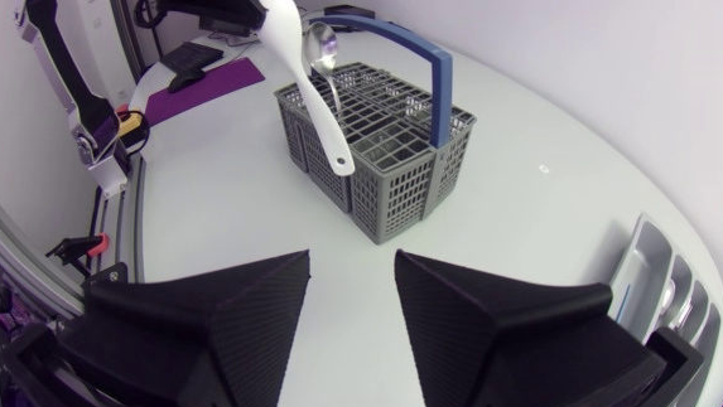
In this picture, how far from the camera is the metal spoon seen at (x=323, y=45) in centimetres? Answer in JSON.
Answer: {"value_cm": 28.4}
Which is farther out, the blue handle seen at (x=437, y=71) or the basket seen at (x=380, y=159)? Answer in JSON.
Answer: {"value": "basket"}
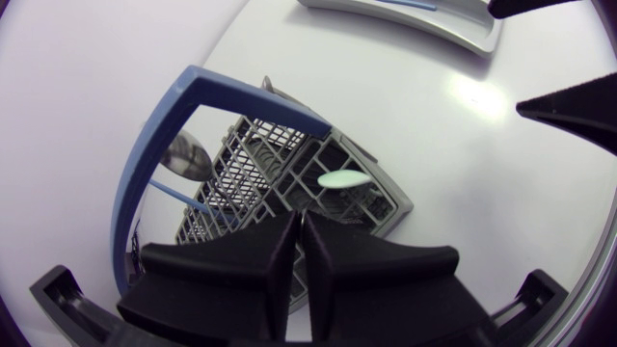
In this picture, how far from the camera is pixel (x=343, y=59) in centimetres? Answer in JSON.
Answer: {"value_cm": 28.2}
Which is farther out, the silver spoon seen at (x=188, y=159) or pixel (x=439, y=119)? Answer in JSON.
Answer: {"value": "pixel (x=439, y=119)"}
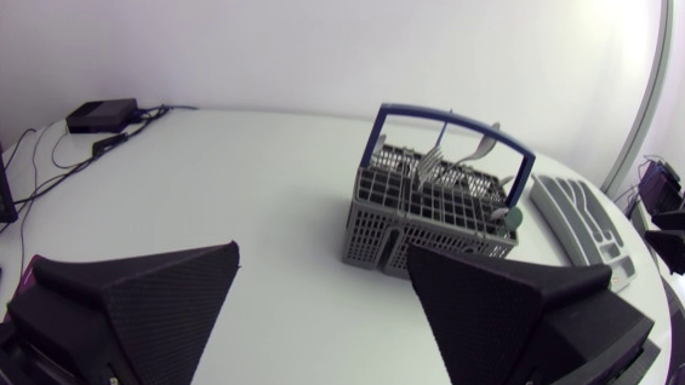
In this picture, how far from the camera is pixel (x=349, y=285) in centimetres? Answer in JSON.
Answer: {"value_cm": 35.7}
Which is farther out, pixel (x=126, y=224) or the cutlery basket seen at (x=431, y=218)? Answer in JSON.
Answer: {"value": "pixel (x=126, y=224)"}
